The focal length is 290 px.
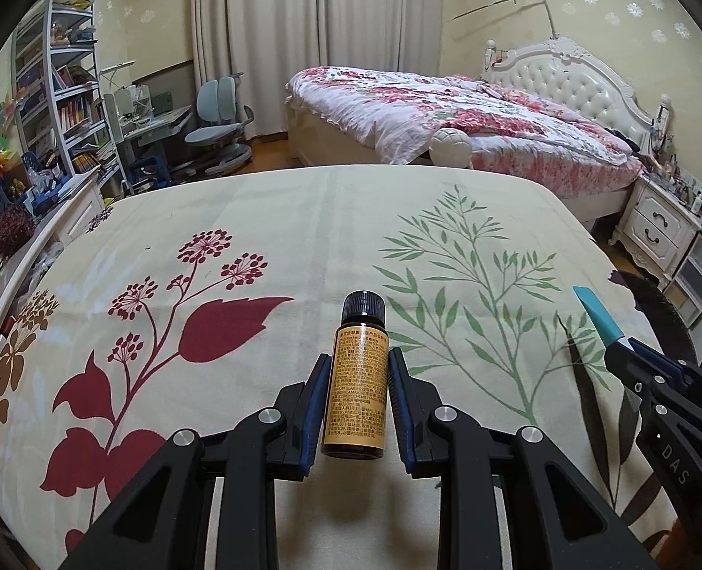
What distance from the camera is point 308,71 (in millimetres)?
1477

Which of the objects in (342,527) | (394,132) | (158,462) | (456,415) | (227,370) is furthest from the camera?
(394,132)

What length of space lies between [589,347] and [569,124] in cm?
171.0

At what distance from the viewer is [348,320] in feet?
0.394

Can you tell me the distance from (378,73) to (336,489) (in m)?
2.248

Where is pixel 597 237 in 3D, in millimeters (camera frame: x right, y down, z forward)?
(1591, -320, 1330)

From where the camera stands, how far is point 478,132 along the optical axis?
23.17 inches

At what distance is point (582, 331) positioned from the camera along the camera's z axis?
16.6cm

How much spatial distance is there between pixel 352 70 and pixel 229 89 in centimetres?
96.4

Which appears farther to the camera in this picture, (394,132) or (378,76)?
(378,76)

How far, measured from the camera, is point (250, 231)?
0.854 feet

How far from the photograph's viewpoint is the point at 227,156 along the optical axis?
2.052 m

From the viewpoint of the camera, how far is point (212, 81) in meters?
1.691

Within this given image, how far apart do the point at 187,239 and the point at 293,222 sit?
0.113 m

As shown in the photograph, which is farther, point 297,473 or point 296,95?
point 296,95

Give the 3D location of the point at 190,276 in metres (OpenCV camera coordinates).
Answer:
(-0.136, -0.008, 0.218)

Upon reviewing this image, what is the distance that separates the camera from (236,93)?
177.5 cm
